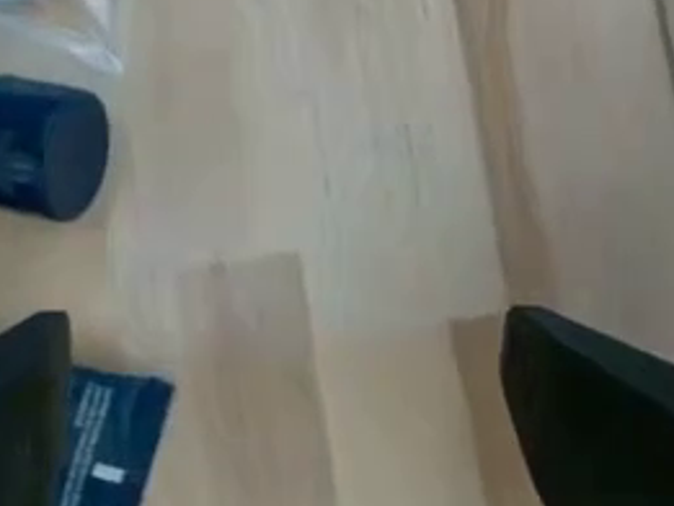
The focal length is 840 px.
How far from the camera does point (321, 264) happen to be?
0.633 feet

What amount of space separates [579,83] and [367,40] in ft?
0.159

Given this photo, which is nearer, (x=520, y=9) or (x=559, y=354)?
(x=559, y=354)

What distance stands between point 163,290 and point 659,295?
4.30 inches

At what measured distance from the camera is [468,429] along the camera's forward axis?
0.191 meters

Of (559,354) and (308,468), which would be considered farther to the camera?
(308,468)

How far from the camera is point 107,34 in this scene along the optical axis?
195mm

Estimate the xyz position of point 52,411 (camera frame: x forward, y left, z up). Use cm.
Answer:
(9.5, 3.3, -1.8)

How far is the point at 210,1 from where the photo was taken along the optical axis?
0.197 m

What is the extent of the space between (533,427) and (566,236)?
9.8cm

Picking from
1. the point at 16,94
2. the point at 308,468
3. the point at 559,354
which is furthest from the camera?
the point at 308,468

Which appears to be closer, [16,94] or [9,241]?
[16,94]

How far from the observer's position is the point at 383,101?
7.70 inches

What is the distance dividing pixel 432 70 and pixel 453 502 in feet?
0.314

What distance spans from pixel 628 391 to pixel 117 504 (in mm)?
131

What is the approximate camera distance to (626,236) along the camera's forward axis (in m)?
0.195

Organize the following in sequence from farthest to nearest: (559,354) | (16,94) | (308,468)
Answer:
(308,468) > (16,94) > (559,354)

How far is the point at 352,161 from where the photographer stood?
0.195 metres

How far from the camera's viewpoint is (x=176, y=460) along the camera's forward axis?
0.189 m

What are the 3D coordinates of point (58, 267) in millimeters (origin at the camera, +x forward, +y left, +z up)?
(192, 65, -3)

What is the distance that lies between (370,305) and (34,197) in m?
0.077

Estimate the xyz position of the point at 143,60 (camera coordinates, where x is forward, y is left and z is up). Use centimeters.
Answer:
(19.5, 4.6, 4.6)

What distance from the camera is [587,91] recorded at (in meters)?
0.197
